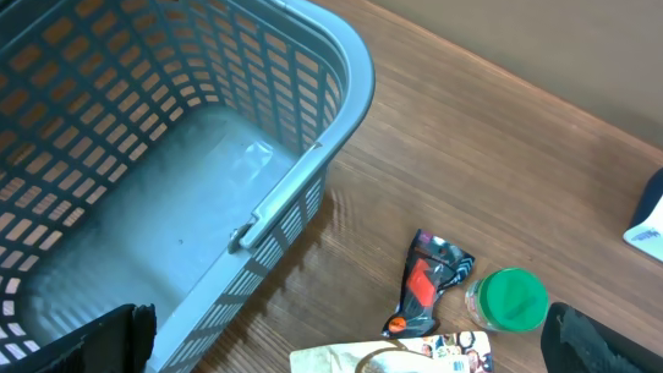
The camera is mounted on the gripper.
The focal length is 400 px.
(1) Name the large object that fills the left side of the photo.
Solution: a plastic basket
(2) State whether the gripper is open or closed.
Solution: The gripper is open, with its two fingers wide apart.
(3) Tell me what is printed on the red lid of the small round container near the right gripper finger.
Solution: The lid of that small round container is green, not red, and no print can be made out on it.
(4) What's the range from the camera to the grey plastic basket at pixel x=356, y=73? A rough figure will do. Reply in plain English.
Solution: The camera is 28 centimeters from the grey plastic basket at pixel x=356, y=73.
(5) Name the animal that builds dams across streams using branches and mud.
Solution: Beavers build dams across streams using branches and mud.
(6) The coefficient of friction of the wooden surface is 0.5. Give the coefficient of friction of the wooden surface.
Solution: 0.5
